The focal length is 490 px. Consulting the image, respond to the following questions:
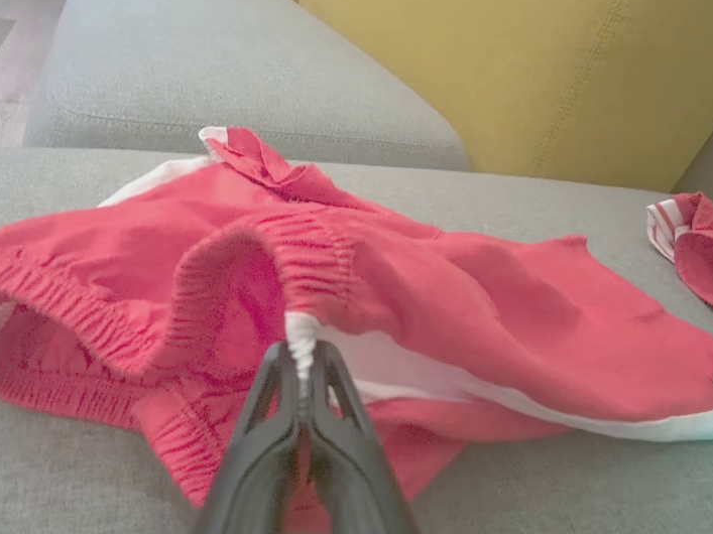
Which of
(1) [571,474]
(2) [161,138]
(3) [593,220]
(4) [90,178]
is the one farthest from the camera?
(2) [161,138]

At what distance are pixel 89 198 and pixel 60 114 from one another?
0.954ft

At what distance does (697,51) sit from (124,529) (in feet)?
2.55

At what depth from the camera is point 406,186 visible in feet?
1.33

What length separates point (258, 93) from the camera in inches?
23.50

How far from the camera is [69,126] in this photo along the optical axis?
0.49 m

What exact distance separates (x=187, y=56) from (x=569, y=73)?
18.33 inches

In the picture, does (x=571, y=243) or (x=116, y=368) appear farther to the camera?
(x=571, y=243)

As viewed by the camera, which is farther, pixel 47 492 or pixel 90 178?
pixel 90 178

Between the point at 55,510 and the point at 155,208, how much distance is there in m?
0.12

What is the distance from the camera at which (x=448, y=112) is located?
81.9 centimetres

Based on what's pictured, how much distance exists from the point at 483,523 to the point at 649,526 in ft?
0.24

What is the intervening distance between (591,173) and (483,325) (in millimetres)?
658

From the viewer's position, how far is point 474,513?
0.18m

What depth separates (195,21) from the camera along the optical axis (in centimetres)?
77.3

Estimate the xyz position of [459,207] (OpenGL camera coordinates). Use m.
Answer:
(0.078, 0.045, -0.395)

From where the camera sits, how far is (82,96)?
0.51 meters

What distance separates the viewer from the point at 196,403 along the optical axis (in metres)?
0.14

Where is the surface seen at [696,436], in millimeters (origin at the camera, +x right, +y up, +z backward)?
(160, -80, -240)

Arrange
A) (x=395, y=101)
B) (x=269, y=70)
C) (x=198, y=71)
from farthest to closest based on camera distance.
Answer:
(x=395, y=101)
(x=269, y=70)
(x=198, y=71)

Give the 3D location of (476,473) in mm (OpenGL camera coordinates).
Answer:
(47, -81, -191)

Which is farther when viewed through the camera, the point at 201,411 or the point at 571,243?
the point at 571,243

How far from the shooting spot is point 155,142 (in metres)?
0.51
